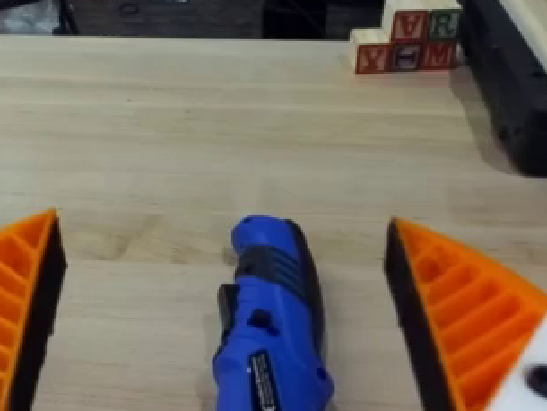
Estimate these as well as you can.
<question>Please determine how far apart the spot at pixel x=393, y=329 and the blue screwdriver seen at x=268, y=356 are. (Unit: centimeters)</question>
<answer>9.8 cm</answer>
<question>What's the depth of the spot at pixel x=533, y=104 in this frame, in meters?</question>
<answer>That's 0.452 m.</answer>
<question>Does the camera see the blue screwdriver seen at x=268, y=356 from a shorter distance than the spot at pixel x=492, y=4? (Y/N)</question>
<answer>Y</answer>
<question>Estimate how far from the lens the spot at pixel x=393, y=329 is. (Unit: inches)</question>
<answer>14.5 in, roughly.</answer>
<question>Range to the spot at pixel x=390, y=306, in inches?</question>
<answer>15.0 in from the camera.</answer>
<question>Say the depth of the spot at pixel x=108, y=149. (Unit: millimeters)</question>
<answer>489 mm.</answer>
